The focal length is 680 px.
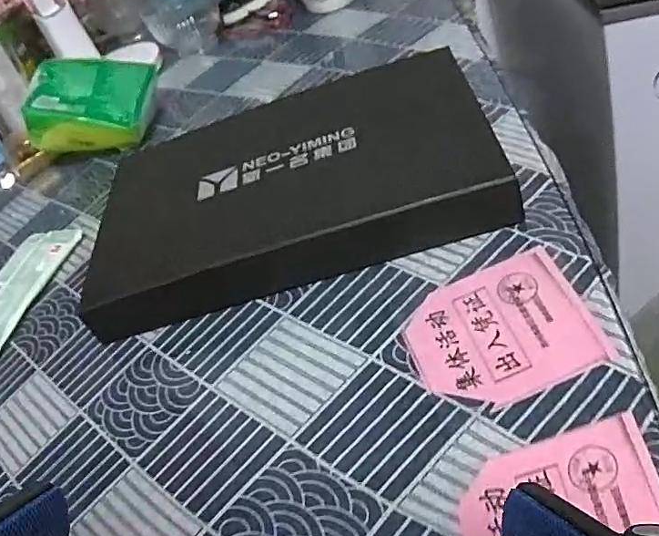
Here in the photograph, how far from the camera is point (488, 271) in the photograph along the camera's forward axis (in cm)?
42.2

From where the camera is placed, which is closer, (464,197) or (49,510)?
(49,510)

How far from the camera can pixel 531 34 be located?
2.955 ft

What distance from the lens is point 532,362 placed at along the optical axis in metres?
0.364

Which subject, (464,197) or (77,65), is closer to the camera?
(464,197)

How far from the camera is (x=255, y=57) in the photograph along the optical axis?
30.29 inches

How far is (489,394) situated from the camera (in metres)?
0.359

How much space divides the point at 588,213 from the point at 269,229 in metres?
0.597

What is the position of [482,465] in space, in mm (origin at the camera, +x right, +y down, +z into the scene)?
(79, 99, 331)

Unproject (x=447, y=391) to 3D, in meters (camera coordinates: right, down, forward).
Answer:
(0.066, 0.067, 0.370)

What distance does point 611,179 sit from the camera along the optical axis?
28.78 inches

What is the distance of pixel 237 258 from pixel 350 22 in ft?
1.369

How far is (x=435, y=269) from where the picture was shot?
43.8 centimetres

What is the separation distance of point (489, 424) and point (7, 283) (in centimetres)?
45.9

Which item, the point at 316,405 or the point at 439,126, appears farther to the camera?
the point at 439,126

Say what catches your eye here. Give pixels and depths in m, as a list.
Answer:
- pink card (628,460): 0.304 m

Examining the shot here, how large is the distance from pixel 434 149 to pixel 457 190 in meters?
0.049

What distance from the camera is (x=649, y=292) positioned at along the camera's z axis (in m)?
0.827
